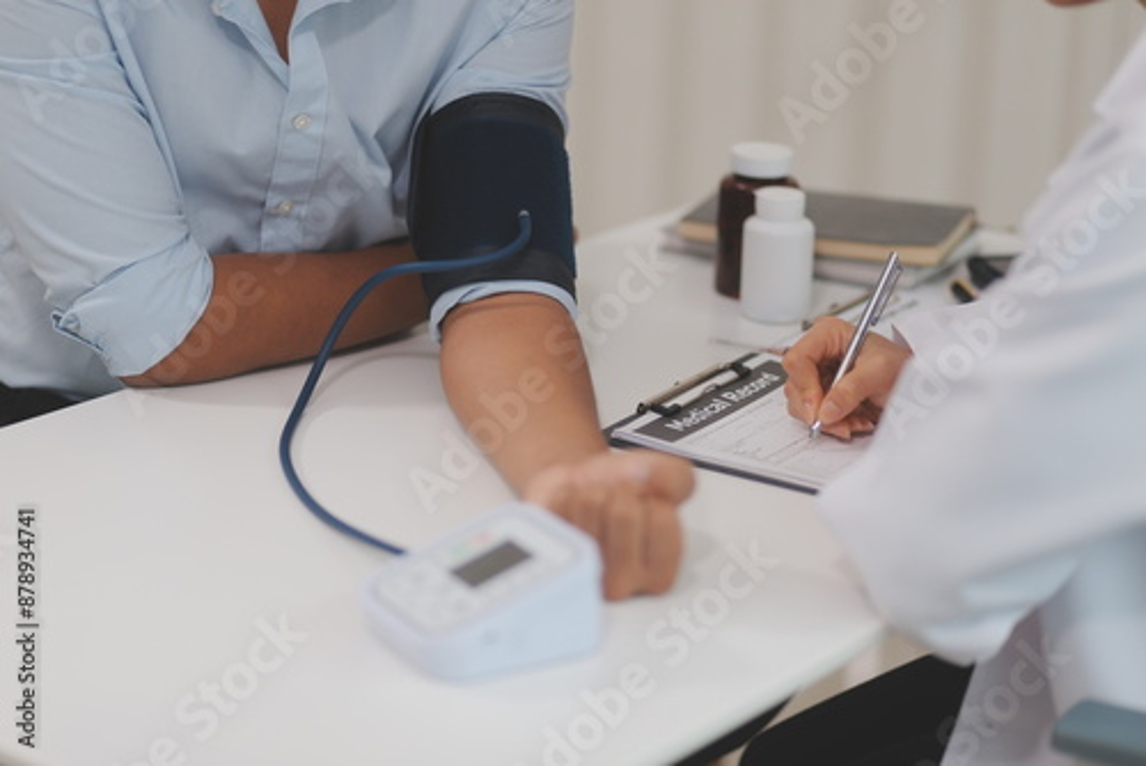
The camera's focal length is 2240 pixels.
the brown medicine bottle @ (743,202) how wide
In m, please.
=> Around 0.062 meters across.
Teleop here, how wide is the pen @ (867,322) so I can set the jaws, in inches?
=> Something like 0.4 inches.
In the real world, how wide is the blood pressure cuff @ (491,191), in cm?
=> It measures about 13.3 centimeters.
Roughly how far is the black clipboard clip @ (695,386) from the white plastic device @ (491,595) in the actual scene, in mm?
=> approx 389 millimeters
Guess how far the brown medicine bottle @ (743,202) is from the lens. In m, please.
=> Around 1.779 meters.
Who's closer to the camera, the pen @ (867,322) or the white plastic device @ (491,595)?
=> The white plastic device is the nearer one.
